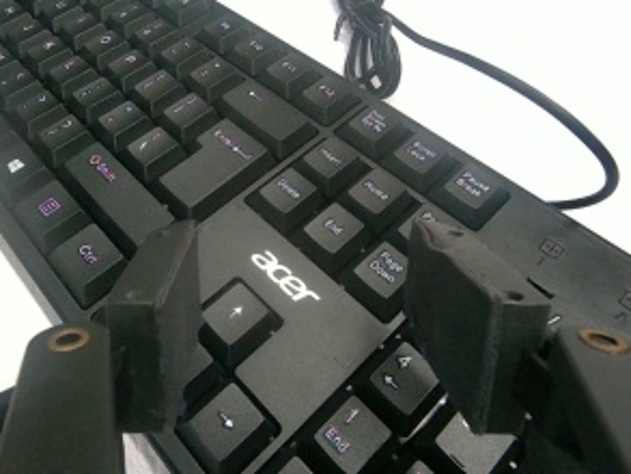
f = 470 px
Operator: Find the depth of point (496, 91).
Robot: About 8.2 inches
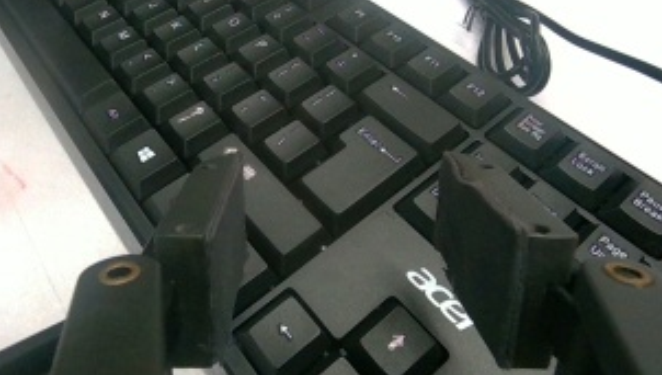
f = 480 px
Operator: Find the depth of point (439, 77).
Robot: About 6.5 inches
